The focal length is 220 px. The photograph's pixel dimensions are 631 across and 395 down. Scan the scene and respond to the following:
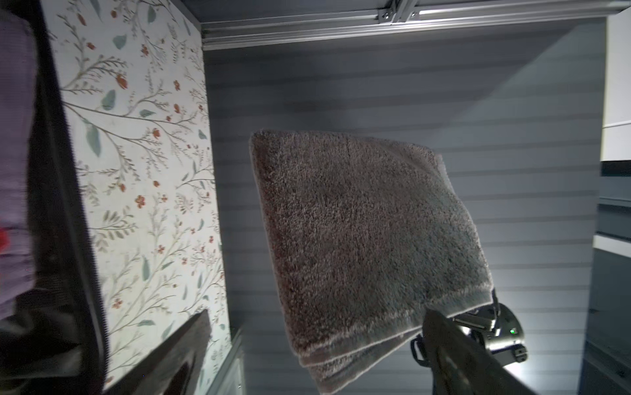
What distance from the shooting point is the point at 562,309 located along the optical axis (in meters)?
0.580

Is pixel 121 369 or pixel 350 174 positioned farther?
pixel 121 369

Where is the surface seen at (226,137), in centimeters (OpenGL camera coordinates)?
(-23.3, 14.6, -57.6)

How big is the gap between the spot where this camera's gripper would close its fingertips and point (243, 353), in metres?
0.688

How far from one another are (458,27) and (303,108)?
1.323ft

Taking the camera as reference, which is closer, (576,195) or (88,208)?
(88,208)

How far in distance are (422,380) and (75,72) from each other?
92.8 centimetres

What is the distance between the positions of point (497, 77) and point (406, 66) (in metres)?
0.216

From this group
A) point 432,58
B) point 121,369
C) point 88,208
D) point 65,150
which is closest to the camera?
point 65,150

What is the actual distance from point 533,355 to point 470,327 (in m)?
0.568

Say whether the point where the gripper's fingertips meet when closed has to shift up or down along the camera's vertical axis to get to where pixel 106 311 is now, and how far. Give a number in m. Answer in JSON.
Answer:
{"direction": "down", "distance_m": 0.075}

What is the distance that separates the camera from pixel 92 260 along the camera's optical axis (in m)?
0.157

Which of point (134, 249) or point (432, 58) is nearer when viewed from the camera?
point (134, 249)

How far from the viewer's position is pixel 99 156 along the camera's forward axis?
0.261 meters

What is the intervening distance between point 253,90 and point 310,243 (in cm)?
52.3

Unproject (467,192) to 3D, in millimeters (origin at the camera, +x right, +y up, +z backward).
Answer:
(384, 13, -559)

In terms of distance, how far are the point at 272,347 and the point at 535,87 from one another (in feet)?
3.018

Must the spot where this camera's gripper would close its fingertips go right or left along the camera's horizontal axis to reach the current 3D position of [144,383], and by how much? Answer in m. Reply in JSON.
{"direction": "left", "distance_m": 0.047}

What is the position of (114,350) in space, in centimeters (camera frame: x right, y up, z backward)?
(-24.6, -17.5, -27.0)

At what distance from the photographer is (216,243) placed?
51.5 centimetres

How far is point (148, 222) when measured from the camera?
326mm

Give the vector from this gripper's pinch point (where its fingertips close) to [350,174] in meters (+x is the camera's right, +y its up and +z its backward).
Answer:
(0.032, 0.070, -0.103)

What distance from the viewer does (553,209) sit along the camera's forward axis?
555 millimetres

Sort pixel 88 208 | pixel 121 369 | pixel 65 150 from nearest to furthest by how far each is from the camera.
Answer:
pixel 65 150 < pixel 88 208 < pixel 121 369

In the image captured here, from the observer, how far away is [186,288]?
405mm

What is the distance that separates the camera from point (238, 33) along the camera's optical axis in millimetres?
532

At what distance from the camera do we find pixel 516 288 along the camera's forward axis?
1.898ft
